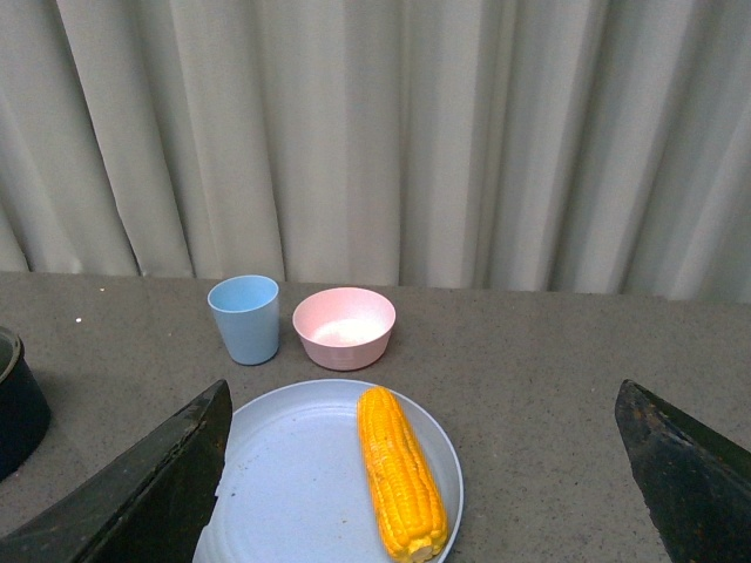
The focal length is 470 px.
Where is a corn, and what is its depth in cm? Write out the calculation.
Position in the image: (407, 504)
Endpoints: (368, 481), (429, 467)
Span in the image = √((429 − 368)² + (481 − 467)²) = 63 px
Actual span ≈ 4.8 cm
Depth = focal length × actual span ÷ span in the image = 470 × 4.8 ÷ 63 = 35.8 cm
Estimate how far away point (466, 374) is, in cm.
52.3
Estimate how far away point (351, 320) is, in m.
0.60
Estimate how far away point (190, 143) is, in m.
0.62
